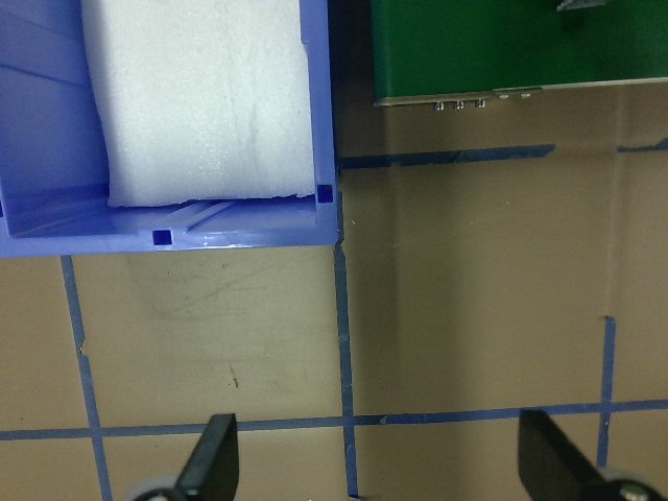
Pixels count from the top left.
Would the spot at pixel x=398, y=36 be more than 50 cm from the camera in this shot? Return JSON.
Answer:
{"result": false}
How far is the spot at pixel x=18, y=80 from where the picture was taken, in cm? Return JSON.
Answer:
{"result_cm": 29.1}
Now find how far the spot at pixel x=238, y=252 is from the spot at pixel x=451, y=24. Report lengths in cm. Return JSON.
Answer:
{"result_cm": 24.4}
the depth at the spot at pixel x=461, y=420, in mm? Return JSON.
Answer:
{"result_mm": 456}
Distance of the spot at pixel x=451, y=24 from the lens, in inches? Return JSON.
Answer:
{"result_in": 12.4}
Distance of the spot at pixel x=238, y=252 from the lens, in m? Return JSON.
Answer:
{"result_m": 0.423}
